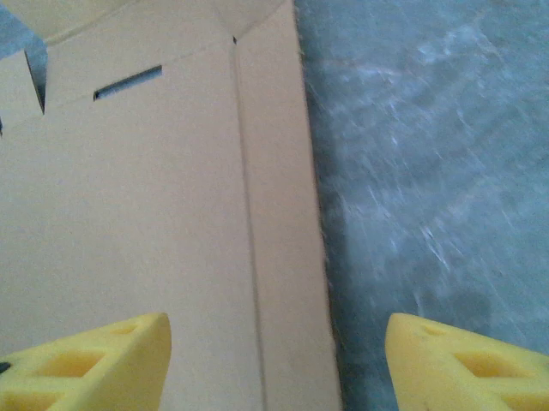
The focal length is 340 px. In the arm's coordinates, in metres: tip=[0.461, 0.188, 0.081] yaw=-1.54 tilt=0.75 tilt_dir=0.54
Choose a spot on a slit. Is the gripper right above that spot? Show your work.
Slit: at (155, 72)
Spot straight below the gripper: (335, 305)
Error right in the picture ≈ -0.108 m
Error up in the picture ≈ 0.135 m
Picture right, in the arm's axes = (cos(yaw), sin(yaw)) = (cos(-1.54), sin(-1.54)) = (0.031, -1.000)
Picture up, in the arm's axes = (-sin(yaw), cos(yaw)) = (1.000, 0.031)
Move = error right × picture right + error up × picture up = -0.108 × (0.031, -1.000) + 0.135 × (1.000, 0.031) = (0.132, 0.112) m
Goal = tip + move = (0.461, 0.188) + (0.132, 0.112) = (0.593, 0.300) m
Length of the move = √(0.132² + 0.112²) = 0.173 m
Lined up (within 0.02 m)? 0.173 ≥ 0.02, so no
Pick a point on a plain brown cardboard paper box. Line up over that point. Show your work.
Plain brown cardboard paper box: at (163, 194)
Spot straight below the gripper: (335, 305)
Error right in the picture ≈ -0.098 m
Error up in the picture ≈ 0.057 m
Picture right, in the arm's axes = (cos(yaw), sin(yaw)) = (cos(-1.54), sin(-1.54)) = (0.031, -1.000)
Picture up, in the arm's axes = (-sin(yaw), cos(yaw)) = (1.000, 0.031)
Move = error right × picture right + error up × picture up = -0.098 × (0.031, -1.000) + 0.057 × (1.000, 0.031) = (0.054, 0.100) m
Goal = tip + move = (0.461, 0.188) + (0.054, 0.100) = (0.515, 0.288) m
Length of the move = √(0.054² + 0.100²) = 0.114 m
Lined up already (within 0.02 m)? 0.114 ≥ 0.02, so no
